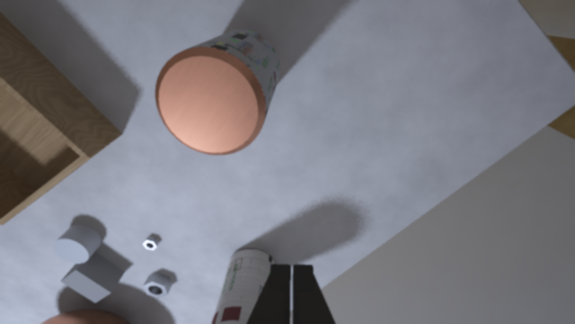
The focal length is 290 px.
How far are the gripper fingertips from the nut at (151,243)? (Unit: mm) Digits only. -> 332
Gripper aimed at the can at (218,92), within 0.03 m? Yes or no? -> No.
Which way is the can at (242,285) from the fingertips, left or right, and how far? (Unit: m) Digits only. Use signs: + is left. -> 0.057
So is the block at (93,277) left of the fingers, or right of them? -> left
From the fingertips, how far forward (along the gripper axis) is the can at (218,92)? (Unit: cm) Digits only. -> 7.4
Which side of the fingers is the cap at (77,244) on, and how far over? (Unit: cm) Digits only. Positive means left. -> 27.2
